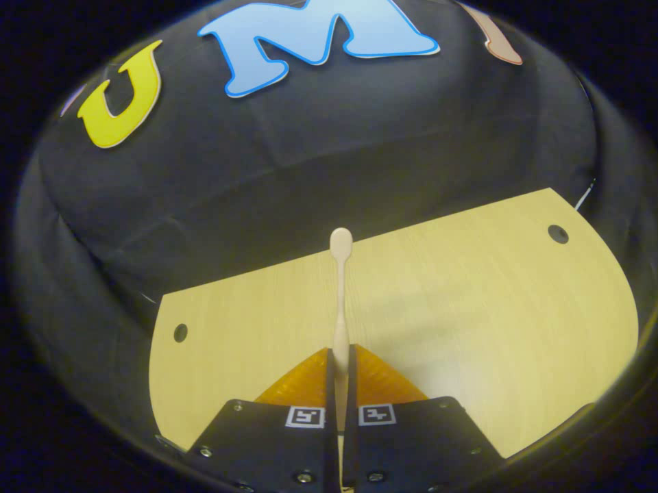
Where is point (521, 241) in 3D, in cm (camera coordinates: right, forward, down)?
(36.0, 29.5, -1.4)

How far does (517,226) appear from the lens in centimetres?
32.0

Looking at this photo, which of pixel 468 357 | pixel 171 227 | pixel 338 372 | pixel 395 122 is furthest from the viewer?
pixel 171 227

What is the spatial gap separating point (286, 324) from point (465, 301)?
290 mm

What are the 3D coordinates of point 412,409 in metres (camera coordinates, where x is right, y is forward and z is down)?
(0.032, 0.059, 0.073)

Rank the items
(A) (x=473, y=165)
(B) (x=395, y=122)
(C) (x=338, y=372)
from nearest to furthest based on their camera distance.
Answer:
(C) (x=338, y=372), (B) (x=395, y=122), (A) (x=473, y=165)

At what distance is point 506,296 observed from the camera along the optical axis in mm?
250

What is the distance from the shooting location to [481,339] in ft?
0.744

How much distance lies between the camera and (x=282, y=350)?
0.314 m

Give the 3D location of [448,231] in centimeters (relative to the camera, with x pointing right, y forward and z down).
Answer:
(22.6, 37.4, -3.5)

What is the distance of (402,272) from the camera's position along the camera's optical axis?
350 mm

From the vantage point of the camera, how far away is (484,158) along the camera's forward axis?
0.329m

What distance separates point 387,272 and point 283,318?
200 millimetres

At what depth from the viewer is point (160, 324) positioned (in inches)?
17.17

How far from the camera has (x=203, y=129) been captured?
279 millimetres

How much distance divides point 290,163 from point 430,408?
15.00 inches

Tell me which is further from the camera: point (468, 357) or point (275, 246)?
point (275, 246)

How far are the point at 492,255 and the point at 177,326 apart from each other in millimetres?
693

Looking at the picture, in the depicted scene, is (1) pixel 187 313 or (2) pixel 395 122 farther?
(1) pixel 187 313

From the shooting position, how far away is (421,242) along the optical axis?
37.7 cm

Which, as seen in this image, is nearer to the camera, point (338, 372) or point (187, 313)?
point (338, 372)

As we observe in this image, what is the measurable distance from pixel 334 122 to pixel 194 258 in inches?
18.79

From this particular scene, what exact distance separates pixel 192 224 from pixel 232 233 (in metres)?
0.101
